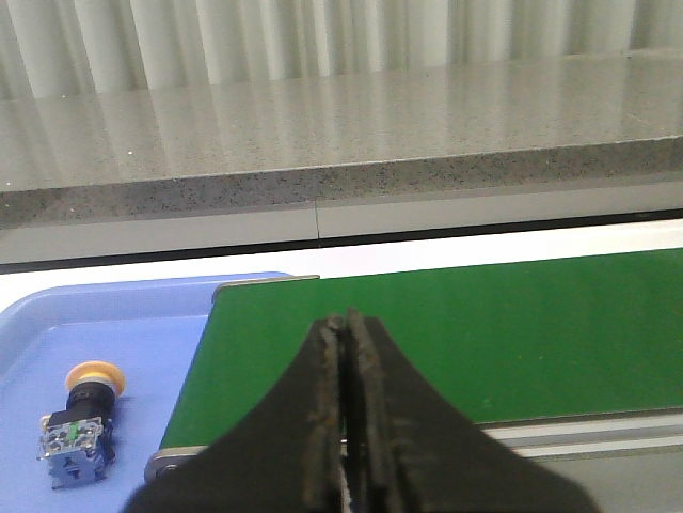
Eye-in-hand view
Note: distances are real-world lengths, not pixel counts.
The distance of the spot at (126, 238) from the spot at (522, 342) is about 44 centimetres.
The distance of the spot at (144, 457) from the spot at (342, 157) is about 34 centimetres.
The distance of the spot at (184, 364) from the spot at (469, 327) is about 22 centimetres.
